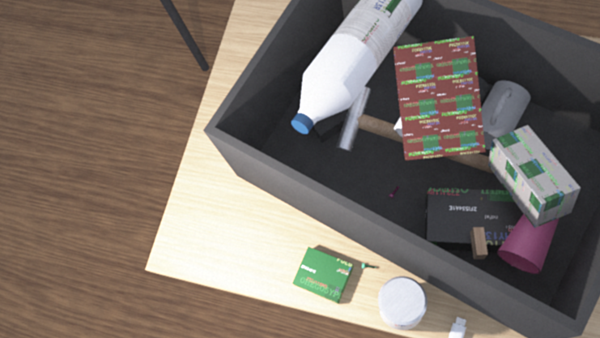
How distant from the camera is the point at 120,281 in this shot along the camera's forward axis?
5.883ft

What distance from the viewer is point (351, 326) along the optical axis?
165.2 cm

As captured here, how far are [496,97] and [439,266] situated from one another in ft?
1.165

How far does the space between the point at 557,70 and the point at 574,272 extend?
0.324 m

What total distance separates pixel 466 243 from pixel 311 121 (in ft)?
1.076

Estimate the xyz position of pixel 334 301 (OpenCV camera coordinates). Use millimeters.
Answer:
(59, 226, 993)

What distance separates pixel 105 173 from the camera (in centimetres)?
192.5

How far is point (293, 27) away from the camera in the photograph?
995mm

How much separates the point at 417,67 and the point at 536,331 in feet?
1.418

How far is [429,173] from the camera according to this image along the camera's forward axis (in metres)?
1.063

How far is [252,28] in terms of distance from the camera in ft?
4.018

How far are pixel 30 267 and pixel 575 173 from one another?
63.00 inches

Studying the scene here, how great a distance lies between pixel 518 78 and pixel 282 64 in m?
0.416

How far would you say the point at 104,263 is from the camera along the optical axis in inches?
71.66

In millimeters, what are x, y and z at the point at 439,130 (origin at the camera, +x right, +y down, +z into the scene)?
(216, -60, 908)

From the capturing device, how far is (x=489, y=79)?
1091 mm

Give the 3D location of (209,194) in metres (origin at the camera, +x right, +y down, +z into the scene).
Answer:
(-0.173, 0.048, 1.114)

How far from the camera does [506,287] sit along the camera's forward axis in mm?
771
